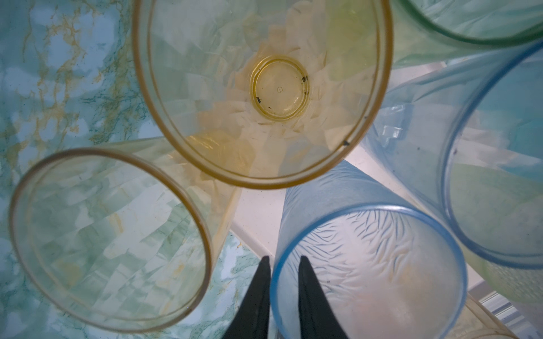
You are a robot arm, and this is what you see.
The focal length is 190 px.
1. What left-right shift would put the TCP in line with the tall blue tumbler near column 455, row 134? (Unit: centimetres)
6.1 cm right, roughly.
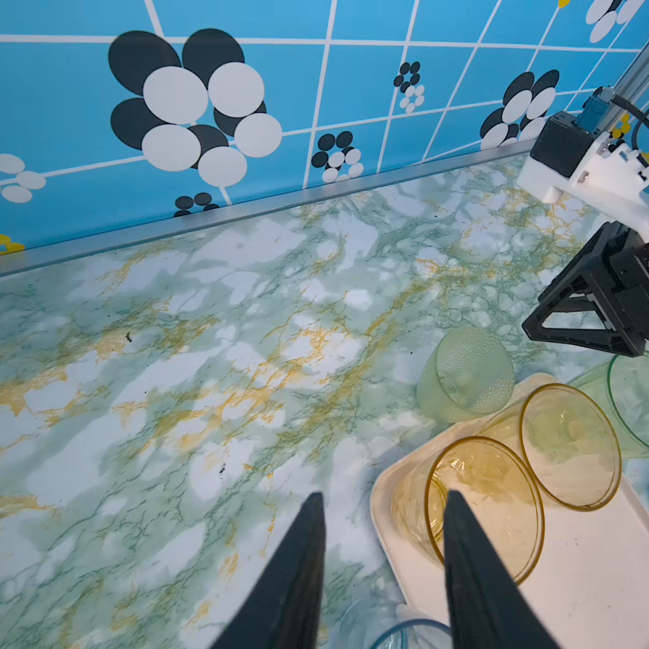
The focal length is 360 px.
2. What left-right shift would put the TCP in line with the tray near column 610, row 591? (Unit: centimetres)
23.5 cm right, roughly.
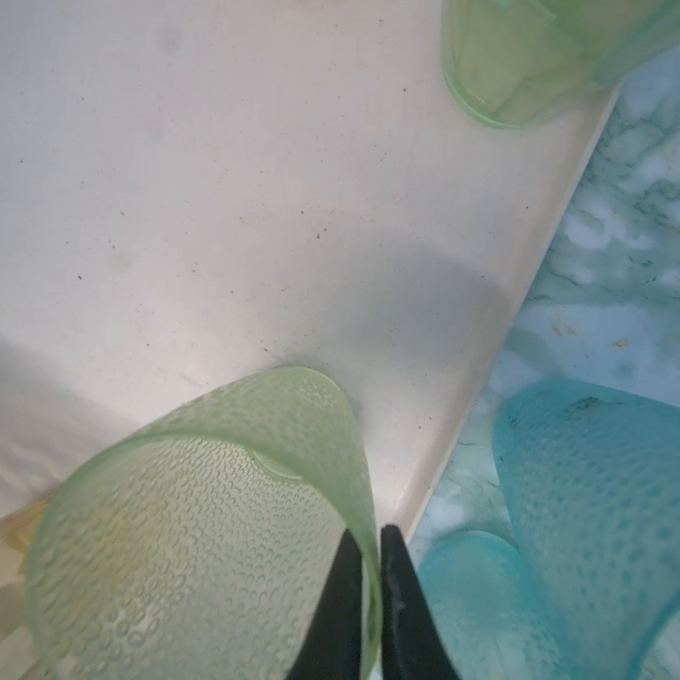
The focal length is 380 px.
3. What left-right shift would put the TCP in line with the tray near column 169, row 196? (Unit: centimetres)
8.2 cm left, roughly.
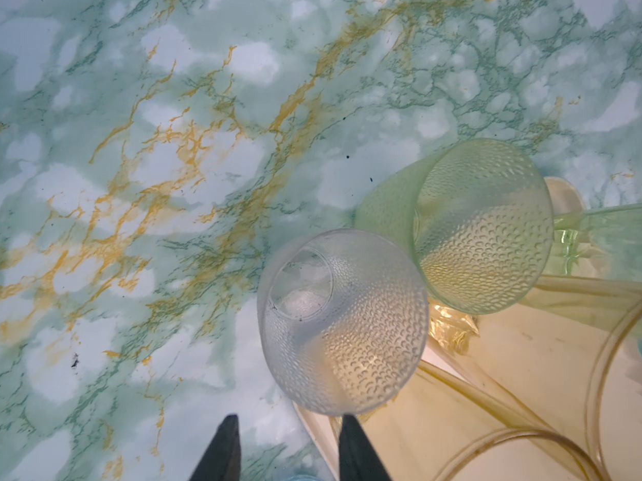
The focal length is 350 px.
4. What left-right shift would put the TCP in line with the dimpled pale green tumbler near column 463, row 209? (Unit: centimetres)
8.6 cm right, roughly.
